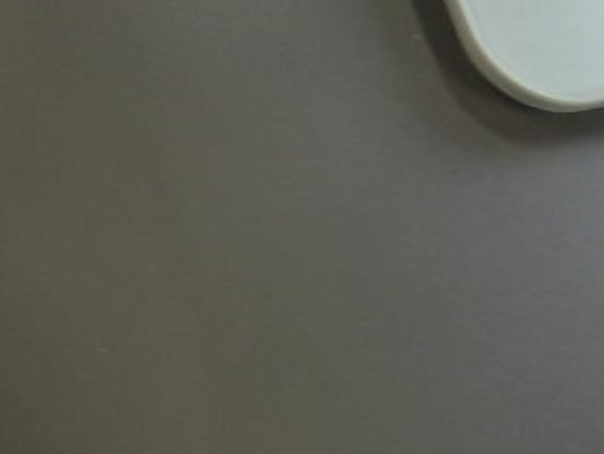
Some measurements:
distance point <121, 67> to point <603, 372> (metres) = 0.196
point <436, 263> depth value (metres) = 0.287
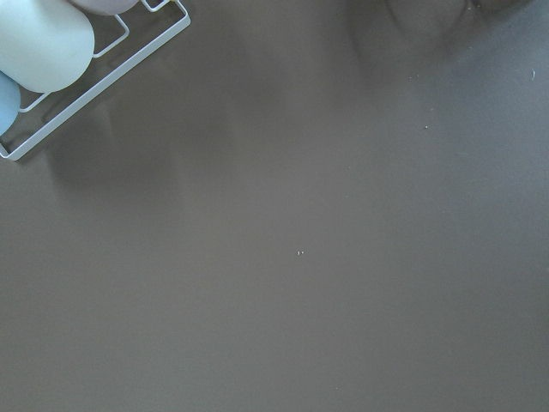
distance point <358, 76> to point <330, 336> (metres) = 0.253
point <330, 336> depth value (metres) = 0.377
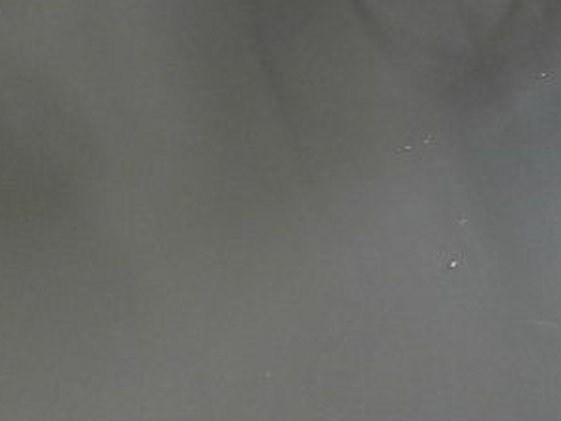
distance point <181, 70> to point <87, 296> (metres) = 0.096
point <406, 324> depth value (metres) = 0.336
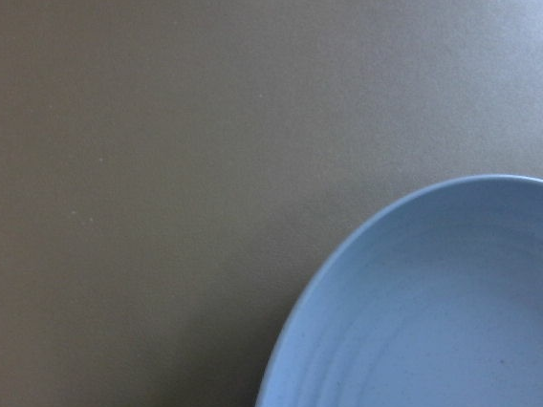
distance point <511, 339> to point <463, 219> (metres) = 0.059
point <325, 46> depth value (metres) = 0.214
